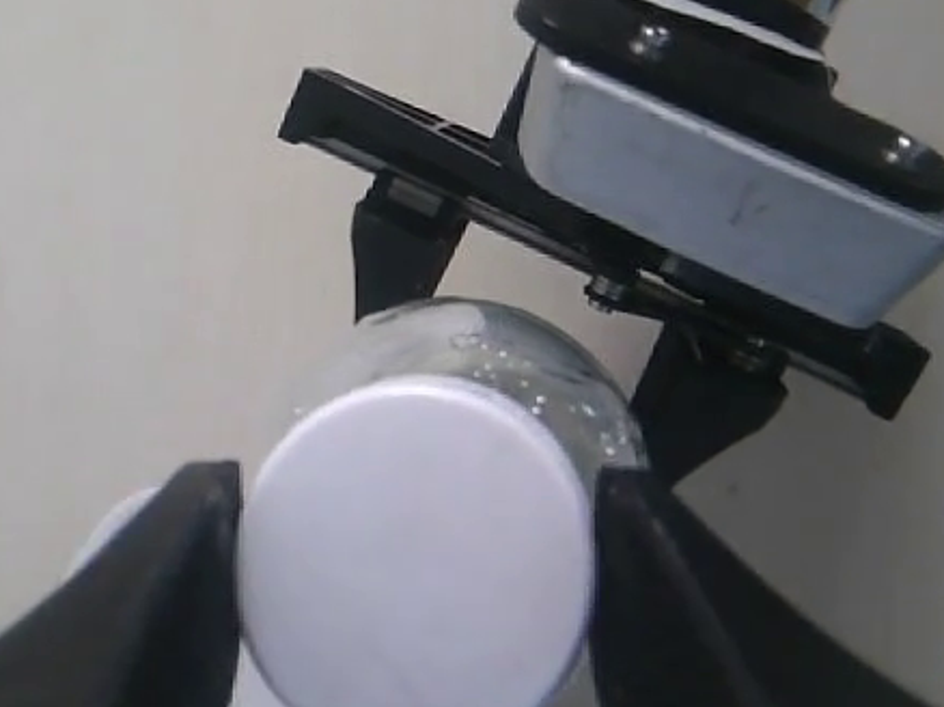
Query: How far is the bottle cap seen at <423, 570> from the end of the gripper fingers?
Result: The straight-line distance between the gripper tips and the bottle cap seen at <423, 570> is 1.3 centimeters.
